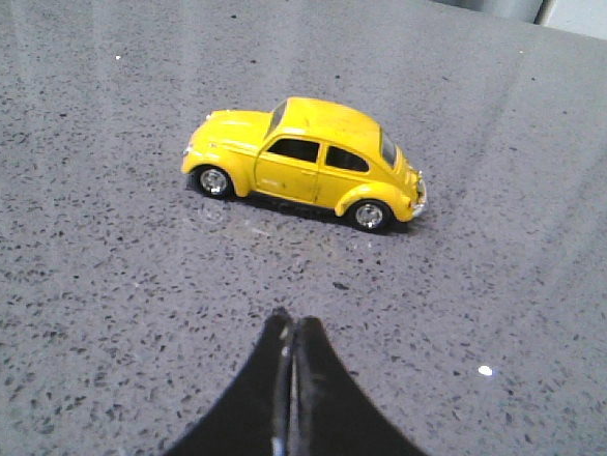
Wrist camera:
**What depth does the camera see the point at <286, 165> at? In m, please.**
0.21 metres

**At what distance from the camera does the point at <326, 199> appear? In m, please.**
0.21 metres

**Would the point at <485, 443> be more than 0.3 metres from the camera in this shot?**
No

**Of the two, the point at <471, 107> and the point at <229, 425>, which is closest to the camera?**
The point at <229, 425>

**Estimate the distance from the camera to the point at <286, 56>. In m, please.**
0.37 metres

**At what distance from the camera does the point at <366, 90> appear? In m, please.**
0.34 metres

